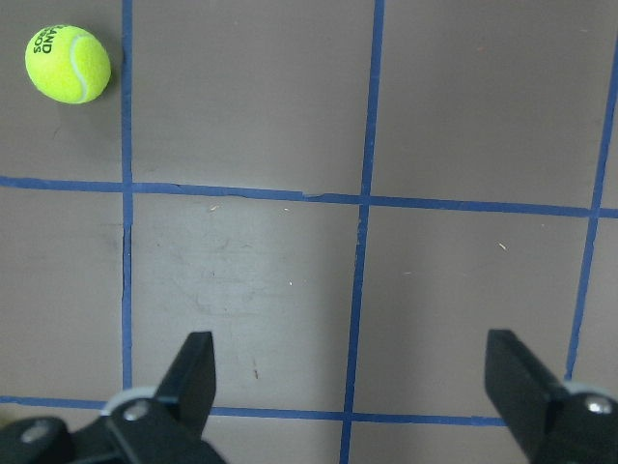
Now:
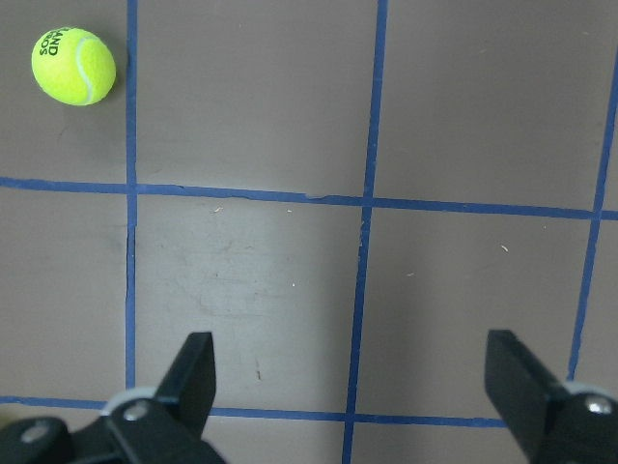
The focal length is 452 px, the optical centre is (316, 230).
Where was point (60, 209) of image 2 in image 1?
[55, 208]
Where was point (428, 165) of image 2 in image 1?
[425, 163]
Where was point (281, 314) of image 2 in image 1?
[278, 313]
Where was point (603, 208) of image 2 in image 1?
[602, 206]
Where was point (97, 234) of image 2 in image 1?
[92, 233]
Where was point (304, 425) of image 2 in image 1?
[302, 424]
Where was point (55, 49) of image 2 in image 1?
[49, 47]
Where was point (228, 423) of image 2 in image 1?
[225, 423]
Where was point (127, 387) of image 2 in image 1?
[125, 386]
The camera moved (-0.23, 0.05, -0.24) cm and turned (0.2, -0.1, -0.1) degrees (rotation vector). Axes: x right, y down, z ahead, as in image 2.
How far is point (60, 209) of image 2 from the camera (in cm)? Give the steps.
In image 1: (55, 208)
Lens distortion: small
Corrected for the turn = (55, 208) rotated by (-0.2, 0.1, 0.1) degrees = (56, 209)
Parallax in x = 56 - 60 = -4 px, too small to triangulate
Depth by eye ≈ 45.4 cm
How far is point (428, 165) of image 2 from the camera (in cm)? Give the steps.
In image 1: (425, 163)
Lens distortion: small
Corrected for the turn = (425, 163) rotated by (-0.2, 0.1, 0.1) degrees = (426, 165)
Parallax in x = 426 - 428 = -2 px, too small to triangulate
Depth by eye ≈ 45.6 cm
